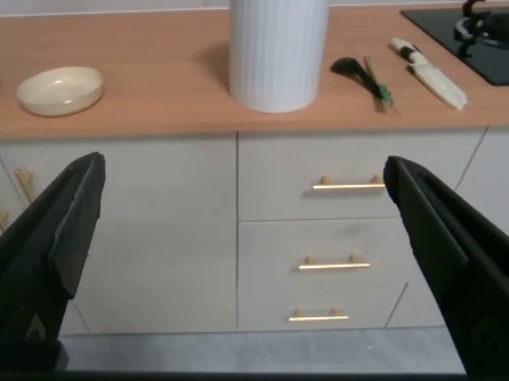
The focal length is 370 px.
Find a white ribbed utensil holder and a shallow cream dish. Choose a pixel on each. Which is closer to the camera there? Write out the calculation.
White ribbed utensil holder: pixel (281, 37), depth ≈ 48.5 cm
Shallow cream dish: pixel (61, 90), depth ≈ 62.6 cm
Depths: 48.5 < 62.6
Answer: white ribbed utensil holder
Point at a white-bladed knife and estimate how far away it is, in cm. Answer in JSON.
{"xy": [431, 73], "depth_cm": 62.9}
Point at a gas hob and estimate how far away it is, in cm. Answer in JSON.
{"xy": [507, 39], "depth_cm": 73.3}
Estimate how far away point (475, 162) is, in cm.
62.4
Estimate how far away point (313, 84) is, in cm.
55.1
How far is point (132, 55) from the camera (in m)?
0.752
